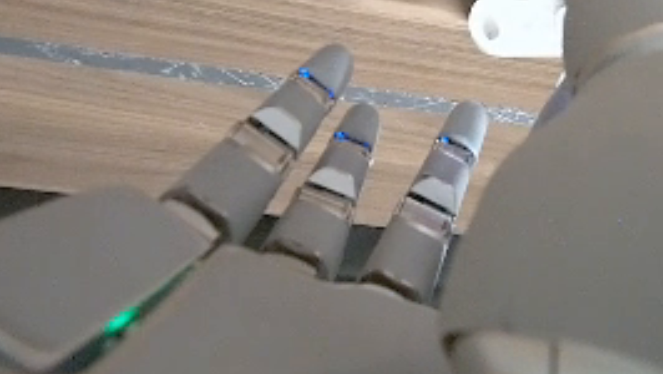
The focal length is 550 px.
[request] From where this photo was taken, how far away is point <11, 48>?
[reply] About 31 cm from the camera.
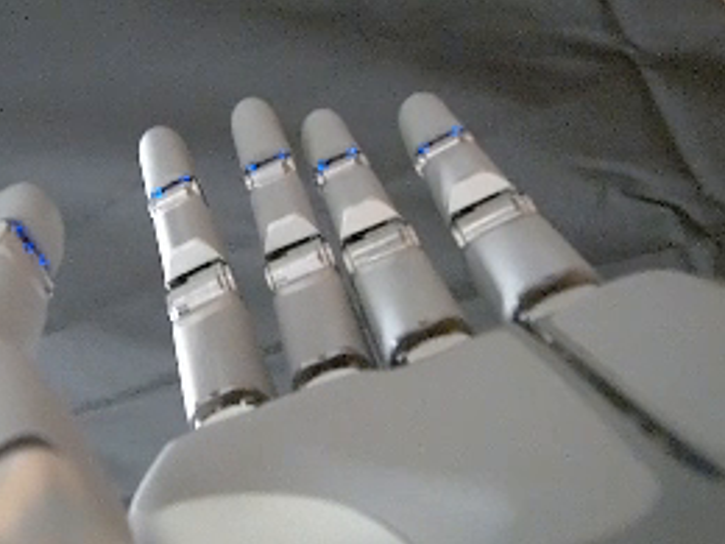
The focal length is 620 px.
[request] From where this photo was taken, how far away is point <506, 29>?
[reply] About 46 cm from the camera.
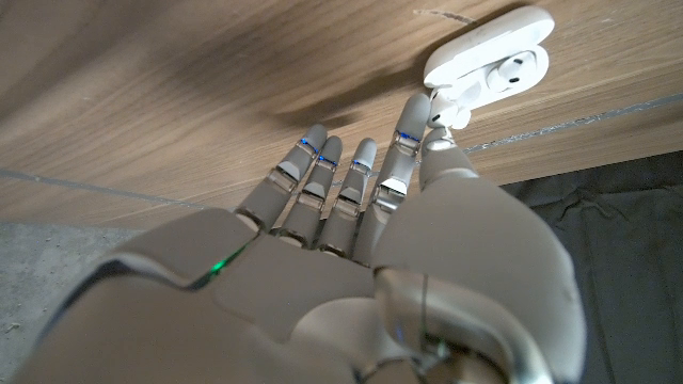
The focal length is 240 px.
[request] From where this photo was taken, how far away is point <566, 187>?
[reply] About 47 cm from the camera.
